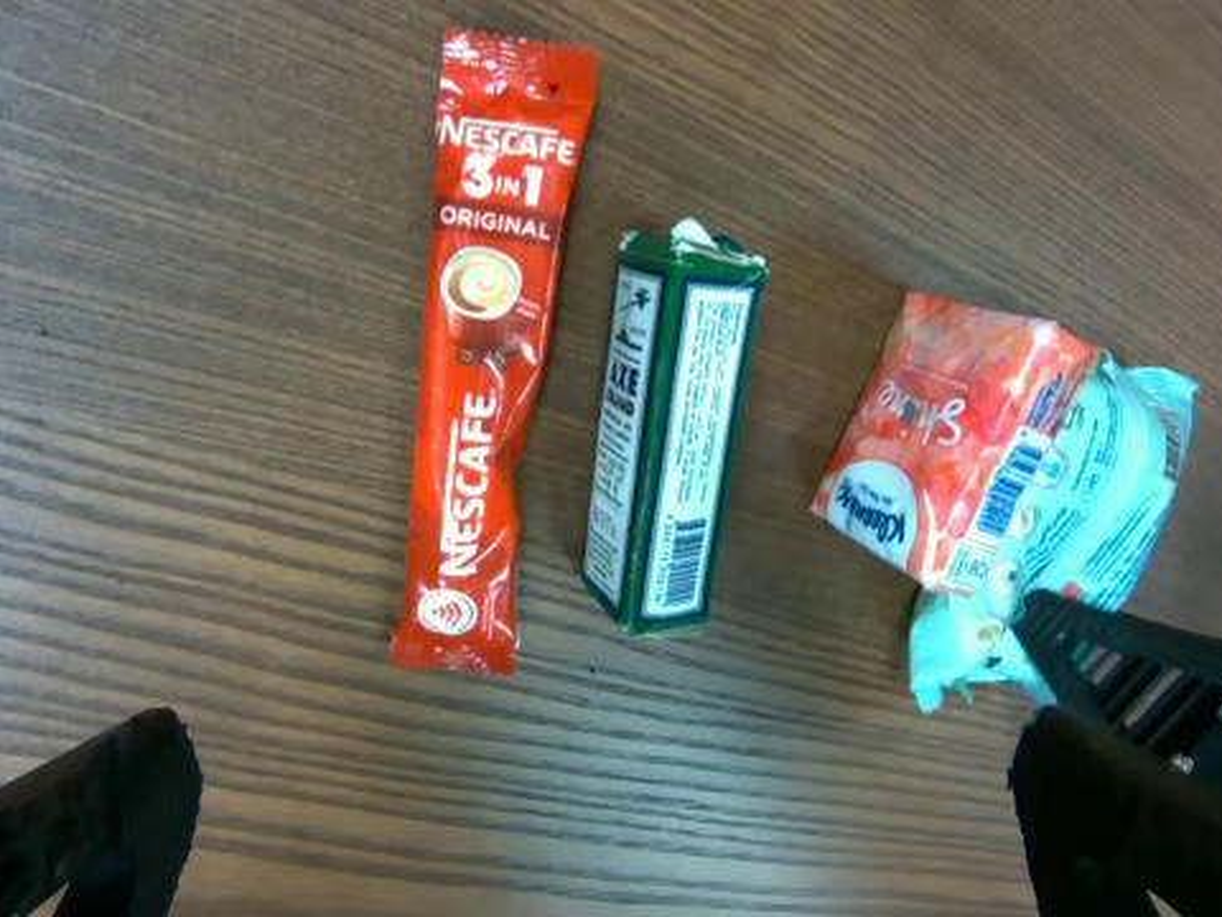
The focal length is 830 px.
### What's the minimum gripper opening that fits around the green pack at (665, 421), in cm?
3.5 cm

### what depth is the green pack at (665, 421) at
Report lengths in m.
0.191 m

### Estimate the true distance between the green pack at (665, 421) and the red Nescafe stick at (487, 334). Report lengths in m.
0.046 m

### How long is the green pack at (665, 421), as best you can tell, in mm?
101 mm

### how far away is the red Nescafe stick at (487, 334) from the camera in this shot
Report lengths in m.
0.192 m

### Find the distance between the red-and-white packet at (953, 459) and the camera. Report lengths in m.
0.213 m

